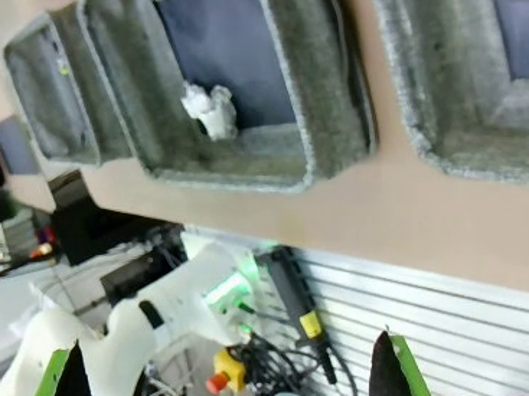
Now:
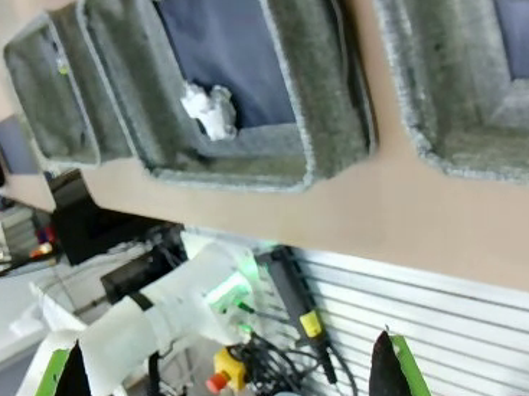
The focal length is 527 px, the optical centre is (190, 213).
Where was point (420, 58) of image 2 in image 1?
[419, 57]
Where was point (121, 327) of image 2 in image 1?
[121, 328]
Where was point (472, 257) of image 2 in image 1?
[471, 256]
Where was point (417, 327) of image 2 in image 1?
[417, 327]
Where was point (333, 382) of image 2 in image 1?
[333, 382]
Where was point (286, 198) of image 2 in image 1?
[286, 198]
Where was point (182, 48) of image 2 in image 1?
[182, 48]
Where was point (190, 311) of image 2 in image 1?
[190, 312]
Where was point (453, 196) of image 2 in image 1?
[453, 196]
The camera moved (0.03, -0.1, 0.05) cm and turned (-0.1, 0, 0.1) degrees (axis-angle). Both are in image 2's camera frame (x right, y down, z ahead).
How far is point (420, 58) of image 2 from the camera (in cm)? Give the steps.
Same point in image 1: (419, 57)
Lens distortion: too large to triangulate
Depth ≈ 26.6 cm
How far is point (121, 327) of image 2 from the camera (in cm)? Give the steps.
Same point in image 1: (121, 328)
Lens distortion: small
Corrected for the turn = (121, 328) rotated by (0.1, 0, -0.1) degrees = (121, 327)
Parallax in x = 121 - 121 = 0 px, too small to triangulate
Depth ≈ 86.9 cm
